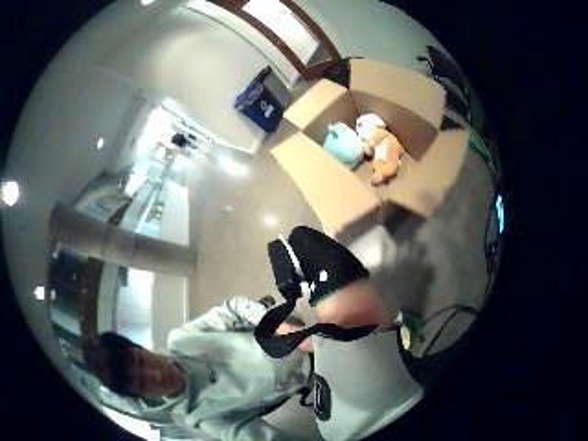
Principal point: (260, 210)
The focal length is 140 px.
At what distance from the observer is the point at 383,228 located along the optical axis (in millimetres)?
271

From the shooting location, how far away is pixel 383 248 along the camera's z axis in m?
0.258

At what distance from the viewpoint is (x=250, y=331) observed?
461 mm

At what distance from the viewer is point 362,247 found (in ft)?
0.962

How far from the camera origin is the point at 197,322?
1.411 feet

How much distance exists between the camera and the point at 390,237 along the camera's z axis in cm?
25.3

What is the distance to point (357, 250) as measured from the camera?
300 mm

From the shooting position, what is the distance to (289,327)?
43.9 cm
